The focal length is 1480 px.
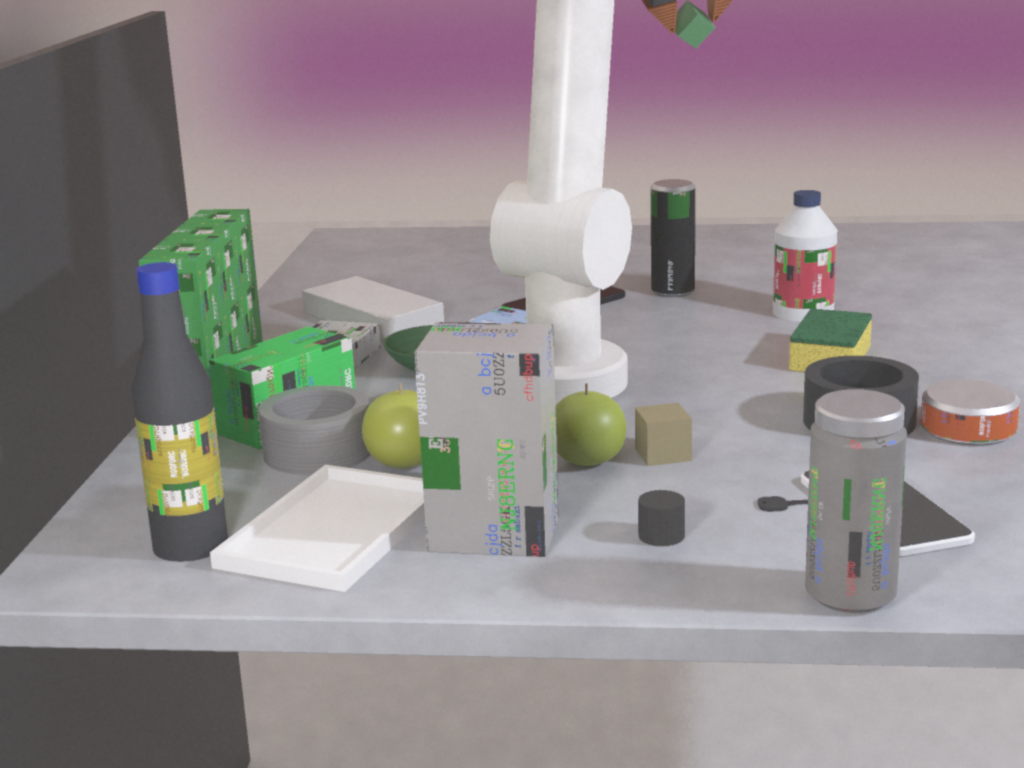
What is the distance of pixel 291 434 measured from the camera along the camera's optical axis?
1.30 m

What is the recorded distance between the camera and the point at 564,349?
57.04 inches

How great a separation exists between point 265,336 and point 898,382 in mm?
723

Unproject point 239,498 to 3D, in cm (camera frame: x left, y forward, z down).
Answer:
(23.4, 127.3, 9.8)

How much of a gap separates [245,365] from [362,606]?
361 mm

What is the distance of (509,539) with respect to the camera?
3.766 feet

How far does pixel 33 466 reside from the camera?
165.7 cm

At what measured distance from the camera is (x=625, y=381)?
1.48m

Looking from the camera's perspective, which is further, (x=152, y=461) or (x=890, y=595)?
(x=152, y=461)

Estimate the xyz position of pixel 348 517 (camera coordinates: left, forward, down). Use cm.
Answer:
(13.5, 122.2, 11.0)

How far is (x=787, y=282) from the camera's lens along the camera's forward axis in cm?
166.3

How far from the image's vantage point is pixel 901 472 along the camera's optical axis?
1.02m

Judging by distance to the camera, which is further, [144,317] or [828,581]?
[144,317]

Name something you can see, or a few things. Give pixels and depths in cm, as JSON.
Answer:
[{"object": "cap", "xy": [661, 518], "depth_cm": 115.0}, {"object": "jar", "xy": [855, 500], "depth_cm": 101.4}]

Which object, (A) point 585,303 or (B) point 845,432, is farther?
(A) point 585,303

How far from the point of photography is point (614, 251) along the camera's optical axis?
1.43 metres

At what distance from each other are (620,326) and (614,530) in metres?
0.53

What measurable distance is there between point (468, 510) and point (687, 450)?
0.25 metres
